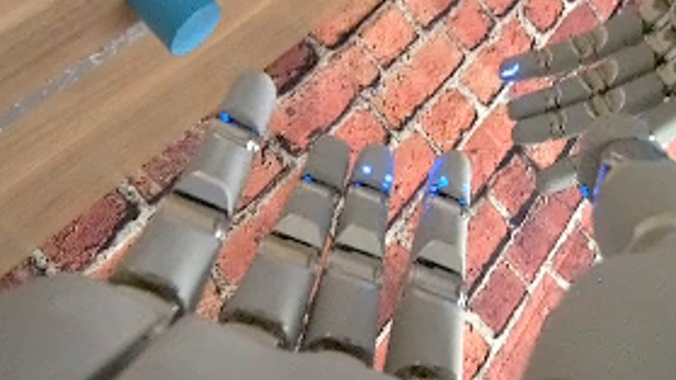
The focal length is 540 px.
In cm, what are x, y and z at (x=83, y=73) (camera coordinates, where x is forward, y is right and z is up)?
(37.5, -16.0, 6.8)

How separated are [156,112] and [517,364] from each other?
20.72 inches

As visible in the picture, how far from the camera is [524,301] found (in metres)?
0.73

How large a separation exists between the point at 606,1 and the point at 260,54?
2.329ft

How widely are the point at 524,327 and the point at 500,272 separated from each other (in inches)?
3.12

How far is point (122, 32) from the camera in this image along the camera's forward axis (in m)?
0.37

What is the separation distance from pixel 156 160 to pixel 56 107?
25.2cm

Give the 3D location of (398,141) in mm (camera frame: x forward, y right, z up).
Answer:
(738, 87, 60)

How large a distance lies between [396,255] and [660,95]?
0.43m

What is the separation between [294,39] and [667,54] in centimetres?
49.4

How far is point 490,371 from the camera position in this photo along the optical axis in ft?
2.23

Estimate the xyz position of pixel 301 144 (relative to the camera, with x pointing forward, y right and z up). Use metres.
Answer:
(0.691, -0.041, 0.052)

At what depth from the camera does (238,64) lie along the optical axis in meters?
0.61

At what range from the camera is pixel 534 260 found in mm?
752

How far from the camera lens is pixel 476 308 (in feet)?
2.30

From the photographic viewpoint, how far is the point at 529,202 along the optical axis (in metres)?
0.78

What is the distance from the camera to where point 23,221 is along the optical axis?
0.48 meters

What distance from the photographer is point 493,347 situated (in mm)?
692
